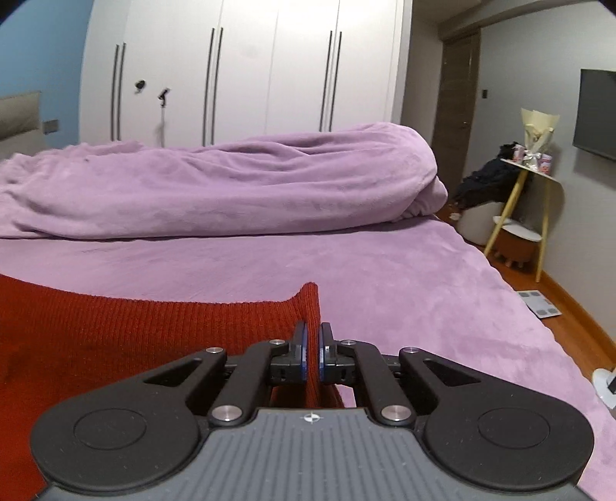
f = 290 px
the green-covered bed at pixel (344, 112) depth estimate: can't see any green-covered bed
the small side table distance from lens: 1.4 m
the spot at (110, 192) depth (from camera): 0.5 m
range to the bed at pixel (385, 278): 0.4 m
